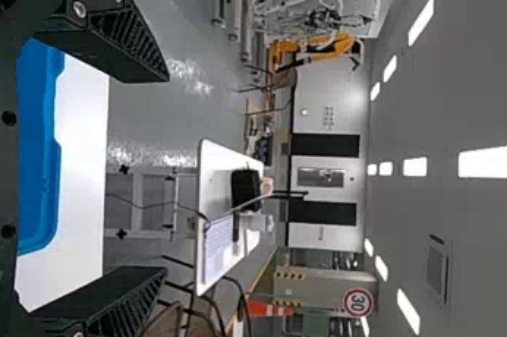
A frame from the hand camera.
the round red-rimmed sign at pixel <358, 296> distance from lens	185.8 inches.
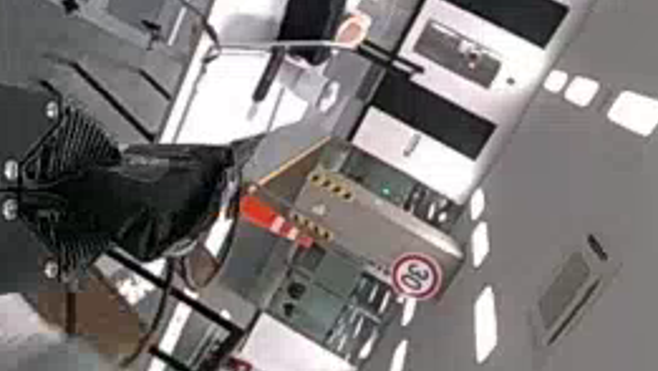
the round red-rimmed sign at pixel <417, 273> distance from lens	193.1 inches.
